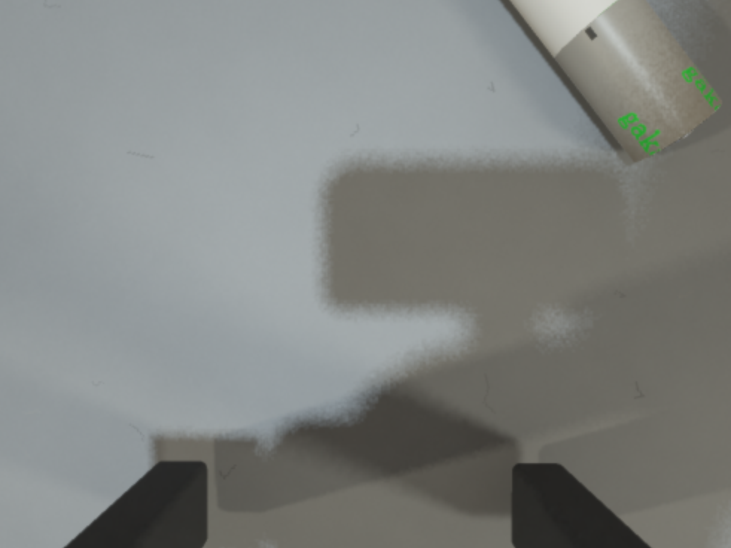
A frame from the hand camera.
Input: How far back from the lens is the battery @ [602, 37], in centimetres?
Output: 12.0 cm
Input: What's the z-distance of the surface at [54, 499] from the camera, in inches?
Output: 5.8 in
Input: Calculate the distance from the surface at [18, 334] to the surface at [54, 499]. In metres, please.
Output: 0.047 m
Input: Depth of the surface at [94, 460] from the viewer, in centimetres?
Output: 14.6 cm
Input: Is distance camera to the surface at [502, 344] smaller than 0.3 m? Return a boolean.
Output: true
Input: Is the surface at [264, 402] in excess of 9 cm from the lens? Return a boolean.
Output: true
